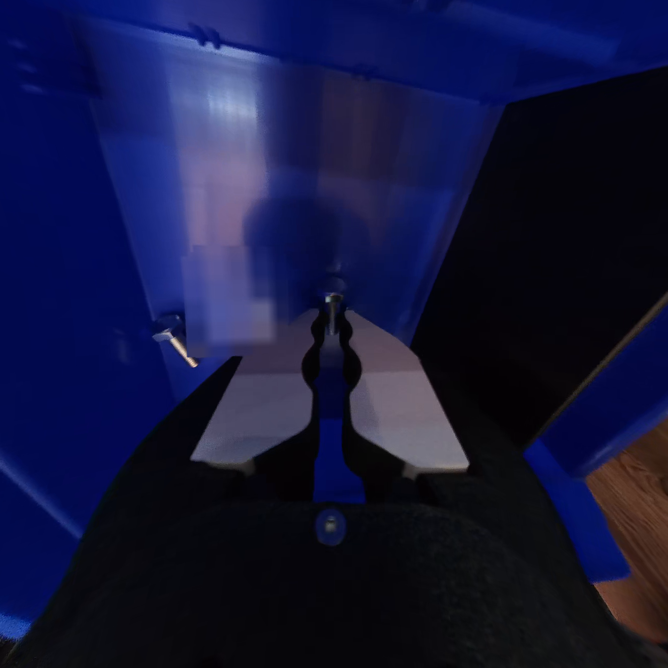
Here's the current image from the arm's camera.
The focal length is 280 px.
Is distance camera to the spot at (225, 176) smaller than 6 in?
Yep.

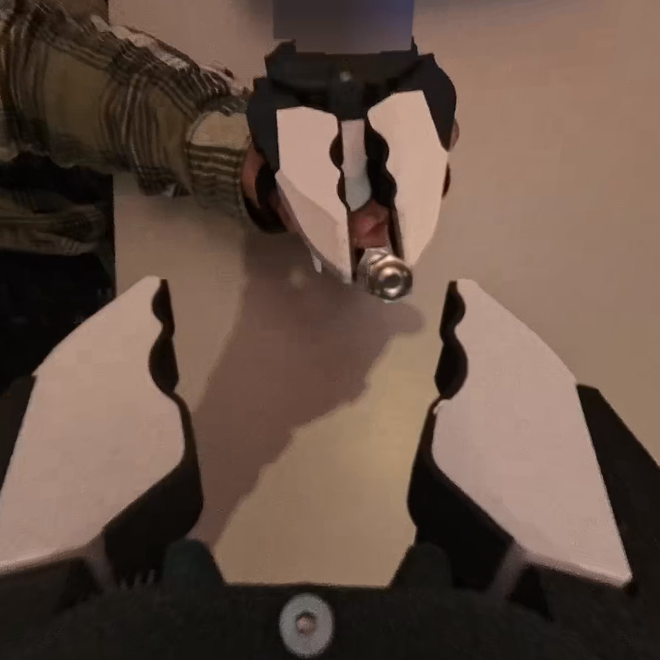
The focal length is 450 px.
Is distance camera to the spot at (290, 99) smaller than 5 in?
Nope.

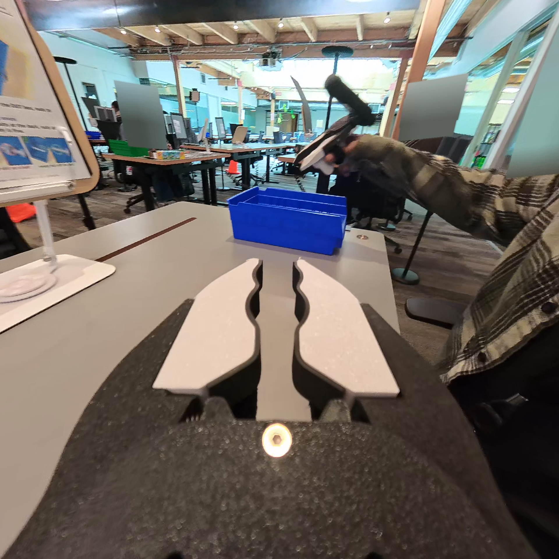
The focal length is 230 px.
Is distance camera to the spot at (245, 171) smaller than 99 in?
Nope.

